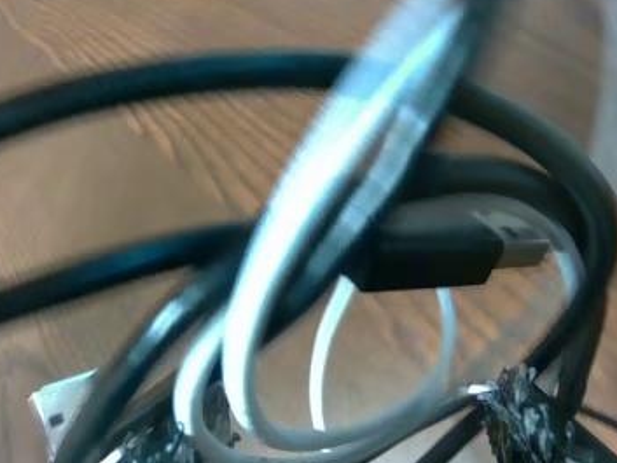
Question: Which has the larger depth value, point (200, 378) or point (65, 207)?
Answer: Point (65, 207)

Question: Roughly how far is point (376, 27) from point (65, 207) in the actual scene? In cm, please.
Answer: 31.4 cm

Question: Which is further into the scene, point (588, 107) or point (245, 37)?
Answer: Point (245, 37)

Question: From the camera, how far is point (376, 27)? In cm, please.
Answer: 41.8 cm

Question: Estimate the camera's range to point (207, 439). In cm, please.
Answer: 8.4 cm

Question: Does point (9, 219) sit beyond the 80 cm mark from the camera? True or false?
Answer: False

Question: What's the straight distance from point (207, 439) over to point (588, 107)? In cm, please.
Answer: 30.7 cm

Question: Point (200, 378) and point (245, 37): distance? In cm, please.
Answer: 45.0 cm

